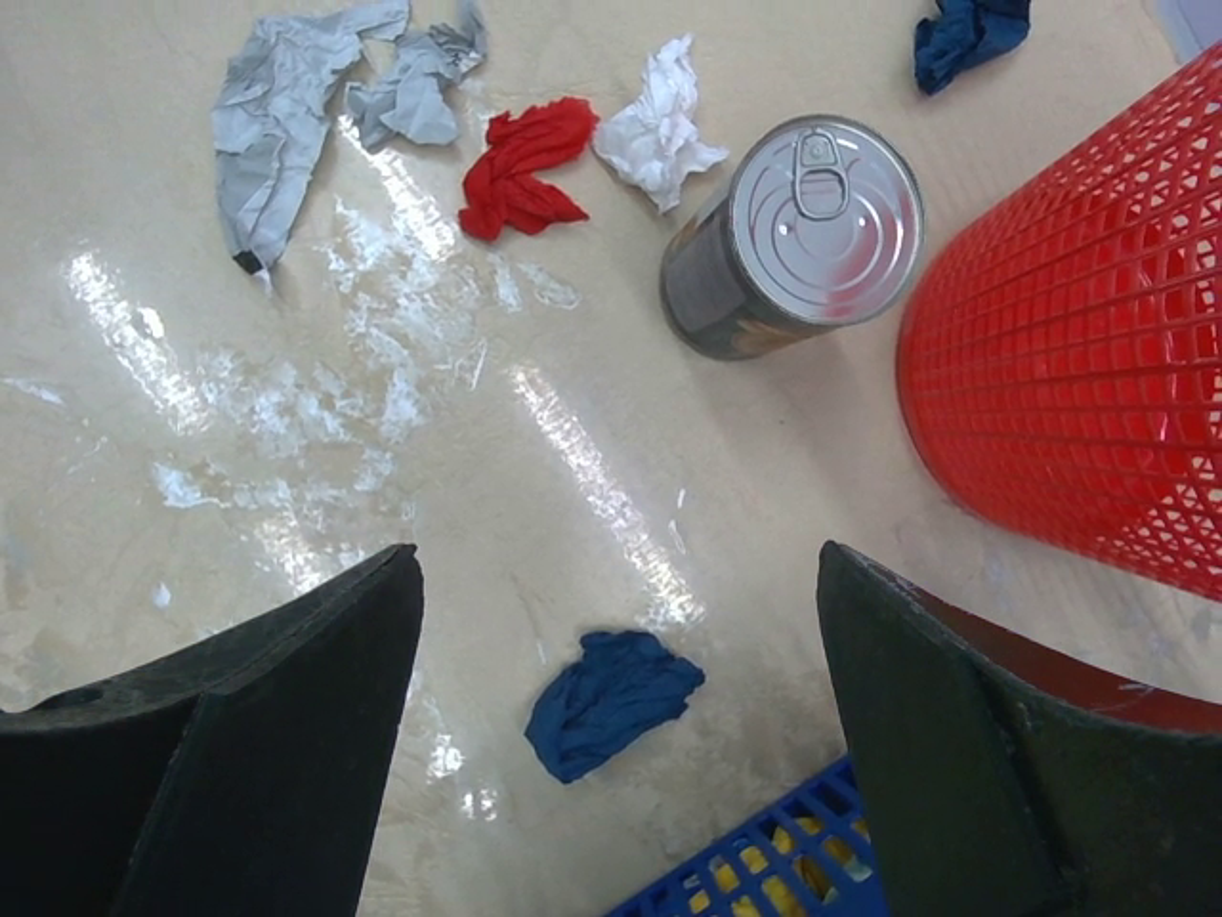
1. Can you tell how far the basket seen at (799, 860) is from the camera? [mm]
327 millimeters
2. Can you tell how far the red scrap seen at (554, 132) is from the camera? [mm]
345 millimeters
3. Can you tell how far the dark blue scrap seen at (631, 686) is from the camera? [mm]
346 millimeters
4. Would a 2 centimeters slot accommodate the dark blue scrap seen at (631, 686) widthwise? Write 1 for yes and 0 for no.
0
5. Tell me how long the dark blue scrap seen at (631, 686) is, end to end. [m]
0.075 meters
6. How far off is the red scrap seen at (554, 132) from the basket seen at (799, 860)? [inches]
13.6 inches
